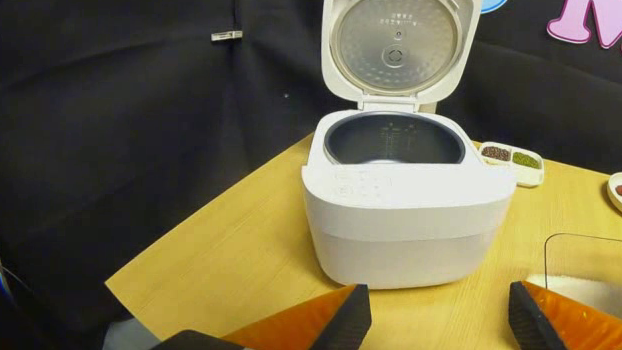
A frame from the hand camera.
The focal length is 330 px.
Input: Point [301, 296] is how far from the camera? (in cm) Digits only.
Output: 39.8
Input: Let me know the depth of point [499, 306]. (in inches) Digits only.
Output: 13.1
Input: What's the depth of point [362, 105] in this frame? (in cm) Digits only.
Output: 52.9
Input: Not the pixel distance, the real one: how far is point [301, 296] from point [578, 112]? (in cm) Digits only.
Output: 75.5
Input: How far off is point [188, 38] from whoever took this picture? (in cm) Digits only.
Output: 79.9
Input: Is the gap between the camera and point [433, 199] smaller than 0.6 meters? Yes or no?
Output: Yes.
